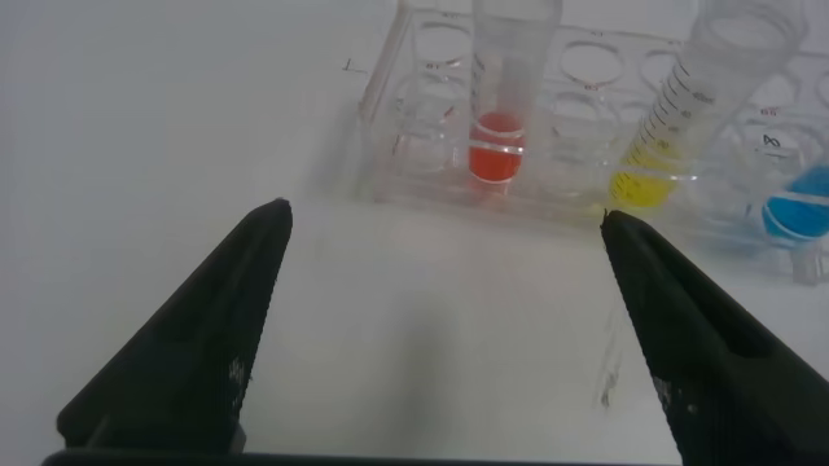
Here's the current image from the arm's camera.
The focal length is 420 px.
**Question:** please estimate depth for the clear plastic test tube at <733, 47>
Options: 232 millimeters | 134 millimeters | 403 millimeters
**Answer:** 134 millimeters

